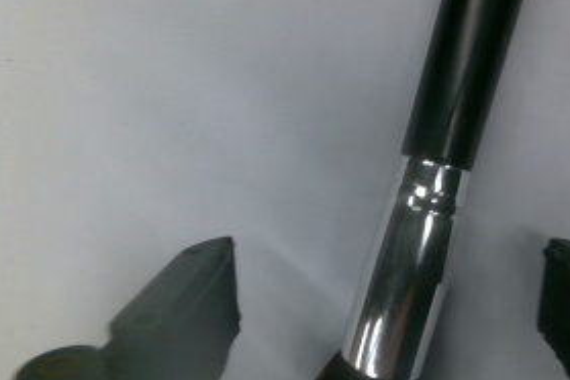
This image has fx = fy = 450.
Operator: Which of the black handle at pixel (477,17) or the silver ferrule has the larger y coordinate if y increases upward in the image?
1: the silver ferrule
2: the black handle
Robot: 2: the black handle
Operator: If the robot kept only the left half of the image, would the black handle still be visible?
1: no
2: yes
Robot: 1: no
